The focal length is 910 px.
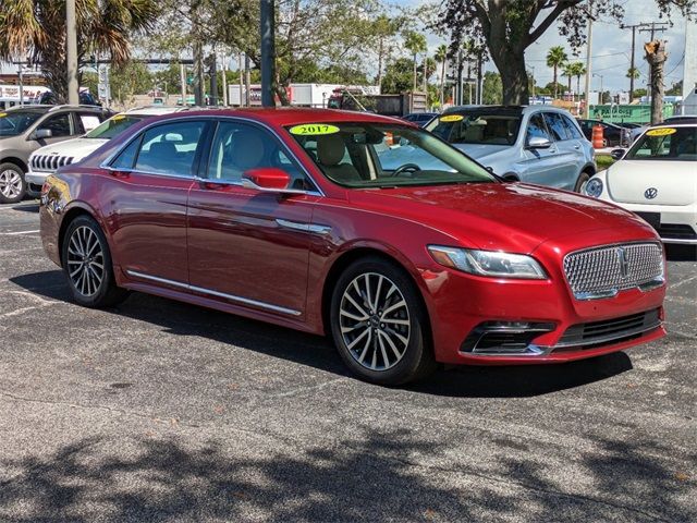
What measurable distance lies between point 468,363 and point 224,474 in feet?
5.23

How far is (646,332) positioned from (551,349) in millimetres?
843

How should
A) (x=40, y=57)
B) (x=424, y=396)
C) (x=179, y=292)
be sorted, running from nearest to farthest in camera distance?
(x=424, y=396)
(x=179, y=292)
(x=40, y=57)

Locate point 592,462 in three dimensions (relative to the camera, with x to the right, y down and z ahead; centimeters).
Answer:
(113, 92, 417)

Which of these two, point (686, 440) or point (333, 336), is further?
point (333, 336)

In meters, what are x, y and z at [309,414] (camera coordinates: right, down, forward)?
(-0.21, 0.81, 4.82)

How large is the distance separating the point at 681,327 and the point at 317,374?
119 inches

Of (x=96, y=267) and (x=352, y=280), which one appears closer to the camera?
(x=352, y=280)

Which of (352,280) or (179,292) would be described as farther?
(179,292)

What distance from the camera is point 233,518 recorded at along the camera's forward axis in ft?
11.8

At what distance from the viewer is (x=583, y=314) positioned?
493 cm

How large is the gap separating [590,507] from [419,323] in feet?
5.25

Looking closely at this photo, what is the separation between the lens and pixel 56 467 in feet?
13.5

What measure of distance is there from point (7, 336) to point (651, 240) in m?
4.43

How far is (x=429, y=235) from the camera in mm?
5000

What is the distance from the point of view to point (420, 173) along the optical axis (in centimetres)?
614

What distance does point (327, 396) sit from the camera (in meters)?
5.13

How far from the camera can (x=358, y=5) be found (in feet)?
79.0

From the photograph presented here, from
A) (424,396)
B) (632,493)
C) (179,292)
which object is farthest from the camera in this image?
(179,292)

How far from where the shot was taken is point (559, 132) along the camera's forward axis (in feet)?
41.9

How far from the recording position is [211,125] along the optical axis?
6.44m

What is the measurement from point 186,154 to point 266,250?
124 cm

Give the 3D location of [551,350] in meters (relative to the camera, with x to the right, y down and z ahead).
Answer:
(1.10, 0.48, 4.91)
